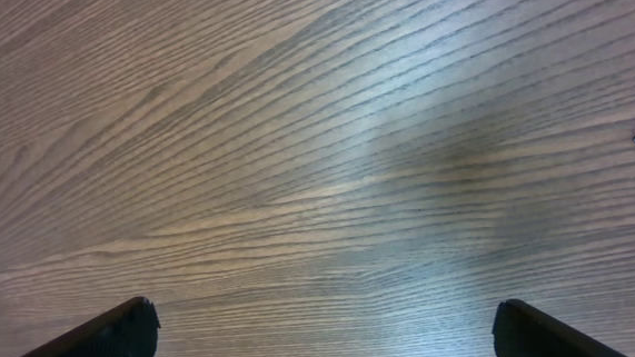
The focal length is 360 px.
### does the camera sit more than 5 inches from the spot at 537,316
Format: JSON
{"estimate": false}

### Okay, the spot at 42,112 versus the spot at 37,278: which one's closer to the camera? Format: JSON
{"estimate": "spot at 42,112"}

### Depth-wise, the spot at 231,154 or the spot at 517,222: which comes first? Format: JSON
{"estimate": "spot at 517,222"}

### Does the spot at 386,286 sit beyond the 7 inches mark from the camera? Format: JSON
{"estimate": true}

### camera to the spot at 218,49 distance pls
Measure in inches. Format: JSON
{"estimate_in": 11.1}

